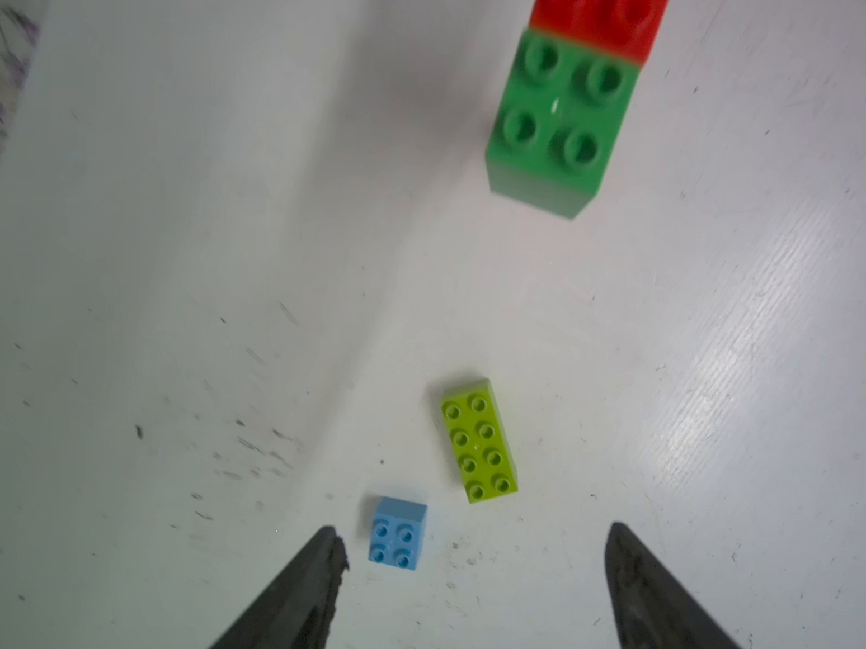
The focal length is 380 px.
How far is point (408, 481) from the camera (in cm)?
25.5
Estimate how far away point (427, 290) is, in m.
0.240
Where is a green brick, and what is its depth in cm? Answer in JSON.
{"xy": [568, 89], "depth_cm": 9.3}
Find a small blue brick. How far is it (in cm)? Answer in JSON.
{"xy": [397, 536], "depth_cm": 23.5}
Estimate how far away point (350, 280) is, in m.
0.244
